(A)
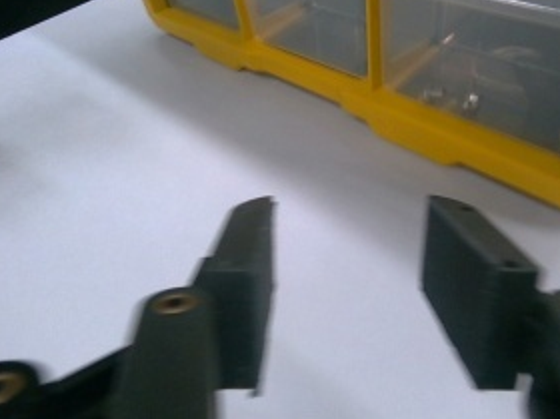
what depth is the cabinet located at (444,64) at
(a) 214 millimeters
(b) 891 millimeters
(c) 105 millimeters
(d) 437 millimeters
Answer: a
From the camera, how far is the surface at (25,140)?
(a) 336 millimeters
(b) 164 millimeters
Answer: a
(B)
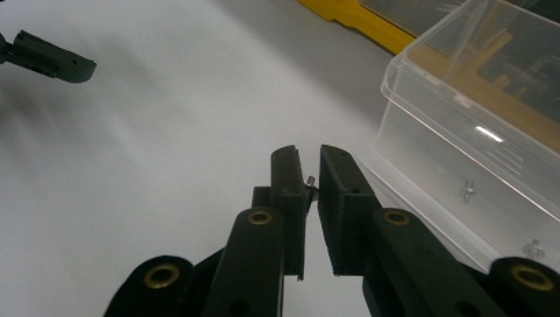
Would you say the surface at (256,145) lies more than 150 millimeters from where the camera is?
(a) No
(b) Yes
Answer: b
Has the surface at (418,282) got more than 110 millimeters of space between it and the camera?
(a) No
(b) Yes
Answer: a
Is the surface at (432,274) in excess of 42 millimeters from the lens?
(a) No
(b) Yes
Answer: b
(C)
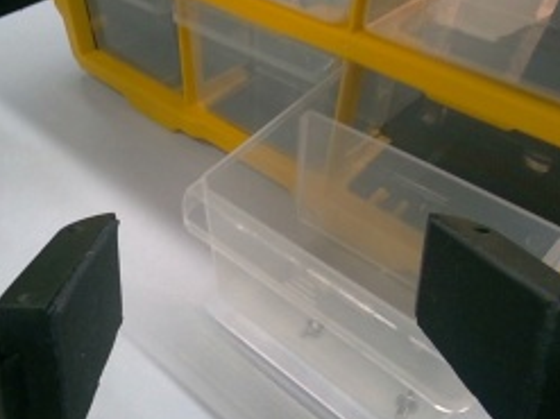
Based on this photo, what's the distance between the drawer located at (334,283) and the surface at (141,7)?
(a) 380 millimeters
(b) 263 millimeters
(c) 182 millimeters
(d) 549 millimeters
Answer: b
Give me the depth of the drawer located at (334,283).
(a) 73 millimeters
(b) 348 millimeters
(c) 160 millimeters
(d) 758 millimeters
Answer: c
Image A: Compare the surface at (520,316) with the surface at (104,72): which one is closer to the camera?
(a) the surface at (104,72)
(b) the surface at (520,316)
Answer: b
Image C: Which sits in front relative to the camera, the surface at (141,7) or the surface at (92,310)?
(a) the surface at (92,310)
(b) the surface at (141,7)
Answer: a
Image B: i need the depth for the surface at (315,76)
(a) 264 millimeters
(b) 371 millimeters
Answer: a
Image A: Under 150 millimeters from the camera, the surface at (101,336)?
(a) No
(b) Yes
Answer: a
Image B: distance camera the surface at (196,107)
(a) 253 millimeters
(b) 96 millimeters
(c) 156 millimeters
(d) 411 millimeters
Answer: a
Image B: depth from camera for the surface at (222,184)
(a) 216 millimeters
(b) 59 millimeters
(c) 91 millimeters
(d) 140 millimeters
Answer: a
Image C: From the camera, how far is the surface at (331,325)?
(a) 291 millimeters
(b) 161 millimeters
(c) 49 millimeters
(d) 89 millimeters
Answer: b
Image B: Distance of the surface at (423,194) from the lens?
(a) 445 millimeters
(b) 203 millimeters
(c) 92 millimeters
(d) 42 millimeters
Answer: b
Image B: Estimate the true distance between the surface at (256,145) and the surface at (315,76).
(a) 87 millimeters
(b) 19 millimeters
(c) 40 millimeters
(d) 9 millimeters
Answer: a
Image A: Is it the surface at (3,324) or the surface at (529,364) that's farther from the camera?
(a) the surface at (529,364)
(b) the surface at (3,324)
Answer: b
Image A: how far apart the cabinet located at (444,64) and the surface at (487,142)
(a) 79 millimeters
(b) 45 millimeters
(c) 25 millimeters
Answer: b
